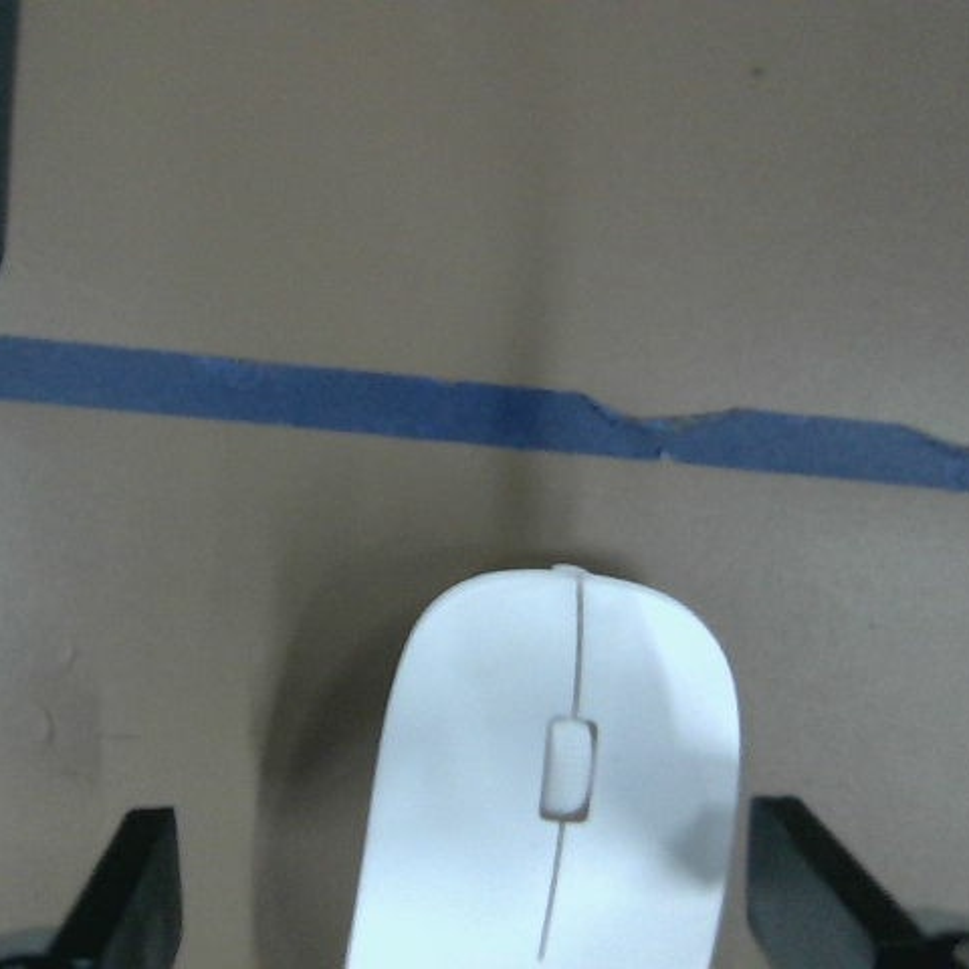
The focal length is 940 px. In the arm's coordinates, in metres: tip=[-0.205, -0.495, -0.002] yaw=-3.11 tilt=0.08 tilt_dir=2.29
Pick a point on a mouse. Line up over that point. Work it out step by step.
Mouse: at (556, 788)
Spot straight below the gripper: (456, 822)
Gap right in the image ~ 0.012 m
Gap up in the image ~ 0.017 m
Image right, in the arm's axes = (cos(yaw), sin(yaw)) = (cos(-3.11), sin(-3.11)) = (-1.000, -0.032)
Image up, in the arm's axes = (-sin(yaw), cos(yaw)) = (0.032, -1.000)
Move = gap right * image right + gap up * image up = 0.012 * (-1.000, -0.032) + 0.017 * (0.032, -1.000) = (-0.011, -0.017) m
Goal = tip + move = (-0.205, -0.495) + (-0.011, -0.017) = (-0.216, -0.512) m
Distance to move = sqrt((-0.011)**2 + (-0.017)**2) = 0.02025 m
Lined up before moving (within 0.02 m)? 0.02025 >= 0.02, so no
